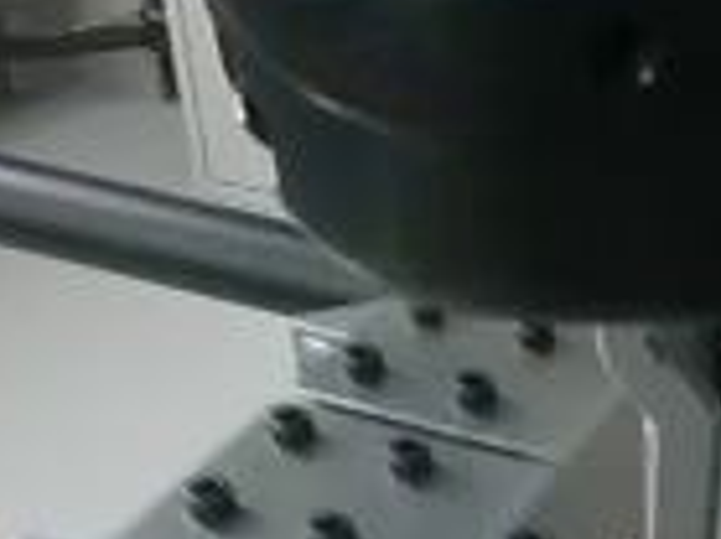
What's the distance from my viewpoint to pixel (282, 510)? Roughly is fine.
About 0.3m.

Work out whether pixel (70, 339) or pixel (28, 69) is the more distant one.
Pixel (28, 69).

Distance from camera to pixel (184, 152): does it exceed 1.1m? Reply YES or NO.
YES.

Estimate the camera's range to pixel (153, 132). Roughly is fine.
About 2.2m.

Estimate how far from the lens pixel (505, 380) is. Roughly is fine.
About 0.4m.

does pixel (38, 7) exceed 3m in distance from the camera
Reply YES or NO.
NO.

